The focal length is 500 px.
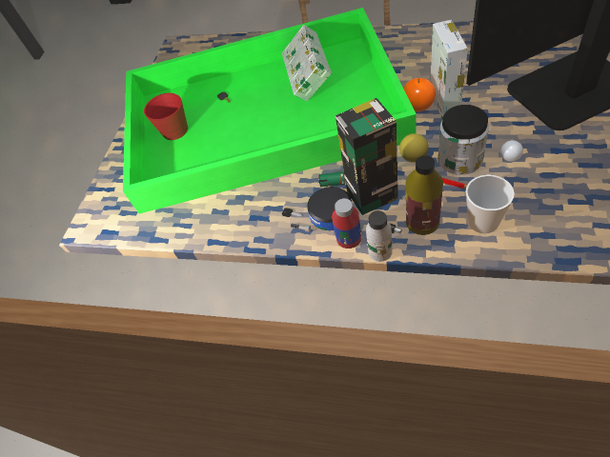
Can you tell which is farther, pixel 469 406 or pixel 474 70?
pixel 474 70

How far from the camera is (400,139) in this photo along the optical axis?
103.6 centimetres

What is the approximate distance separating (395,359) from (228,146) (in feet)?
2.89

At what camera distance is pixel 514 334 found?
4.896ft

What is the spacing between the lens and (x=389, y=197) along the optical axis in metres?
0.95

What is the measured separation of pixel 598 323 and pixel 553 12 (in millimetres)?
989

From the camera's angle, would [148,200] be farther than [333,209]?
Yes

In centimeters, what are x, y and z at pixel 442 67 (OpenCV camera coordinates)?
(27.0, -31.6, 98.5)

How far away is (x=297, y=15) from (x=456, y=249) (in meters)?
2.12

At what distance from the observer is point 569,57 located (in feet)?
3.61

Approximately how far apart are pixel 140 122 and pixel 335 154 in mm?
491

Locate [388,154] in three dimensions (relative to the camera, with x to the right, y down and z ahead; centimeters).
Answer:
(14.3, -12.6, 86.0)

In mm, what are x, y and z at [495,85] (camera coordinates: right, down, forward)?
(417, -315, 1104)

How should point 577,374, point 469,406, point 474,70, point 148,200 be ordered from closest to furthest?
point 577,374
point 469,406
point 474,70
point 148,200

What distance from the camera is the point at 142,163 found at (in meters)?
1.13

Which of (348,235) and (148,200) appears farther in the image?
(148,200)

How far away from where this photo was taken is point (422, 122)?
1.08 metres

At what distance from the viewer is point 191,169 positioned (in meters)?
1.00

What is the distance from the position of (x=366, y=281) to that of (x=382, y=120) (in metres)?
0.94

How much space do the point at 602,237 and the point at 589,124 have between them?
27.2 cm

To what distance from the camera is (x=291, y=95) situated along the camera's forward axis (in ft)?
3.91

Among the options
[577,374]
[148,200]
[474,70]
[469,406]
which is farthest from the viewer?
[148,200]

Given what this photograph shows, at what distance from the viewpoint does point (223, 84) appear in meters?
1.26
